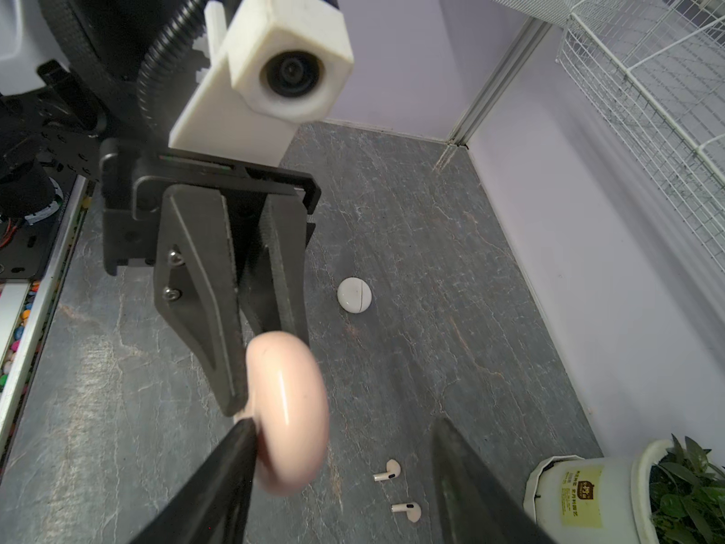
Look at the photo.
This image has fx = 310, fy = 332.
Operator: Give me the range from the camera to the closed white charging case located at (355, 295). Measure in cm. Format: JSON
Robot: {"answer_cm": 43.0}
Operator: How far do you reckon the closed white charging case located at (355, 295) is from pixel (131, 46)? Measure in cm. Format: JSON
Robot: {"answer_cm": 33.6}
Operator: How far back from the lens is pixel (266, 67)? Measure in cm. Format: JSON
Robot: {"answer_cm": 9.2}
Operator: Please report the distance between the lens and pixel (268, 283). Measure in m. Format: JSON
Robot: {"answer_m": 0.147}
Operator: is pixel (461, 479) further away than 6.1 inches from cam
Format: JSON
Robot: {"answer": false}
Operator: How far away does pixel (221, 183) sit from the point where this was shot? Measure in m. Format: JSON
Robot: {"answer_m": 0.129}
